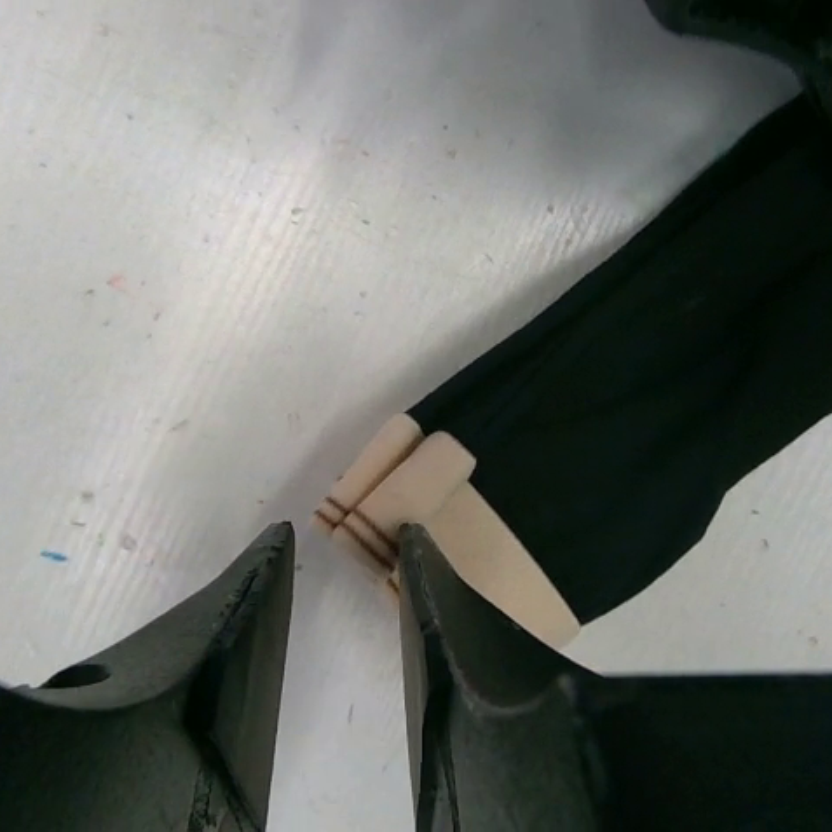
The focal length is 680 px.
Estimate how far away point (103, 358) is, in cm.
17.4
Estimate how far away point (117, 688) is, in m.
0.07
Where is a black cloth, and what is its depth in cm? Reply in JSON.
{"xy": [756, 307], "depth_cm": 19.1}
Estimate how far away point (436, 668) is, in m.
0.08
